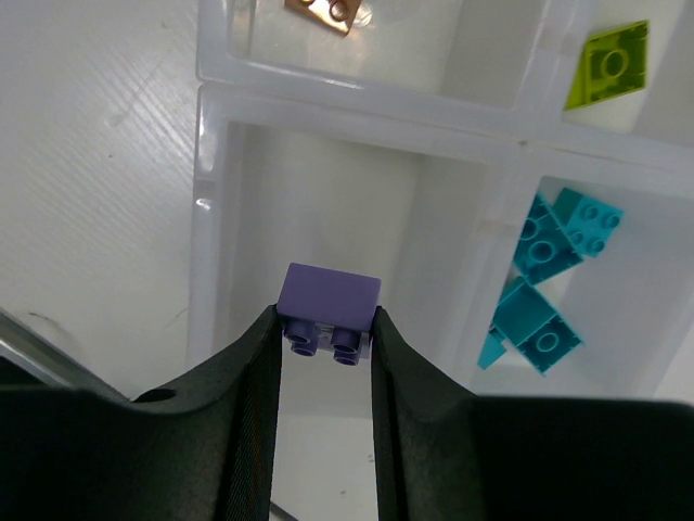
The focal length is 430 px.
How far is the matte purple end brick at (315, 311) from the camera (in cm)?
14.0
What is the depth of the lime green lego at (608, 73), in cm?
21.2
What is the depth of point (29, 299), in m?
0.244
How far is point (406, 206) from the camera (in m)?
0.248
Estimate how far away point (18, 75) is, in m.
0.200
